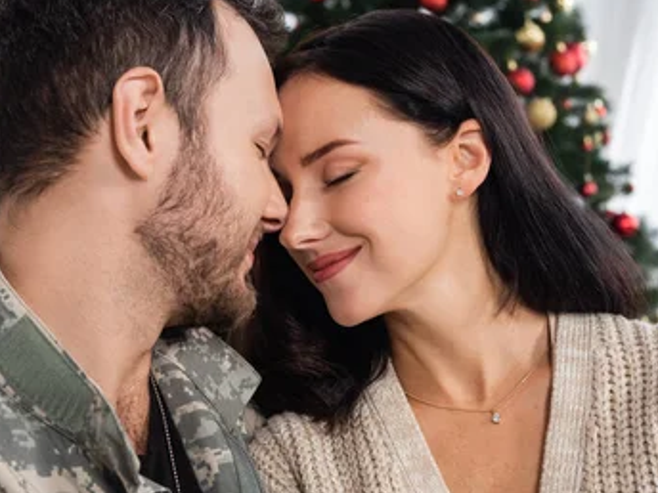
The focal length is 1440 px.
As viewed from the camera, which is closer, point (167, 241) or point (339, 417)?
point (167, 241)

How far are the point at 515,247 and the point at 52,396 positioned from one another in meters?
0.74

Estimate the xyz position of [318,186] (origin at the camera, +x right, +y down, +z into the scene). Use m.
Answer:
(-0.01, -0.08, 1.81)

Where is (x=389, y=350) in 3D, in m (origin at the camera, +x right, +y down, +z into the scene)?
(0.08, 0.14, 2.00)

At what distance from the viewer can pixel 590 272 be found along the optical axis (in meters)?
1.92

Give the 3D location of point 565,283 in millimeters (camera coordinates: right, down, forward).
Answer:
(313, 50, 1921)

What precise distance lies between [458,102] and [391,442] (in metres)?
0.45

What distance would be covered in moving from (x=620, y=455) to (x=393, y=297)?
340 millimetres

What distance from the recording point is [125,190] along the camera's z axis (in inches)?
59.2

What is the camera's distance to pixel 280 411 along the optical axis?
1923 mm

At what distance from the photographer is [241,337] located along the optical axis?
2.01 m

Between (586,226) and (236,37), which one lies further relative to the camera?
(586,226)

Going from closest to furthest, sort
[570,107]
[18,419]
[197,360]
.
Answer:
[18,419]
[197,360]
[570,107]

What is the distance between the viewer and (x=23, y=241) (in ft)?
4.94

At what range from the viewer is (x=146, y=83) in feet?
4.94

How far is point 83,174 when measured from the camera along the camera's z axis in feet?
4.91

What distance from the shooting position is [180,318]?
5.38 feet

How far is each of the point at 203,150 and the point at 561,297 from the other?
60 centimetres

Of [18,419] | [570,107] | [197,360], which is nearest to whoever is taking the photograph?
[18,419]

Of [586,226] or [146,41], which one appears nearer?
[146,41]

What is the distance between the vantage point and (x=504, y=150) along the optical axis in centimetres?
190

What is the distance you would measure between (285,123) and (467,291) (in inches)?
13.0

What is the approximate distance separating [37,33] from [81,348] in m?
0.34
